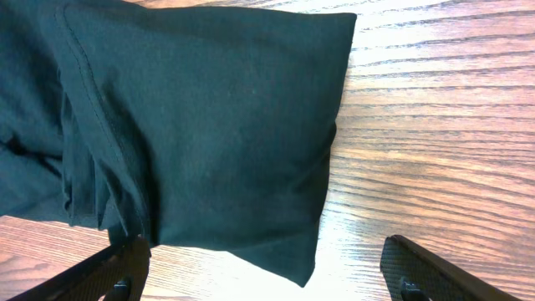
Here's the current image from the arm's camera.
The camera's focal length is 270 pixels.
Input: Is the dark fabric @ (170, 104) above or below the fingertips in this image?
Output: The dark fabric @ (170, 104) appears above the fingertips in the image.
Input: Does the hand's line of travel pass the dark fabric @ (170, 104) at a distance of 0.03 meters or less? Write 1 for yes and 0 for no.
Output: 0
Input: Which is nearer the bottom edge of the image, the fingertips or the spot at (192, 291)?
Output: The spot at (192, 291) is closer to the bottom edge than the fingertips.
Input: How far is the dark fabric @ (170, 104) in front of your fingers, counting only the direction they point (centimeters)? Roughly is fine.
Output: I'd say 11 centimeters.
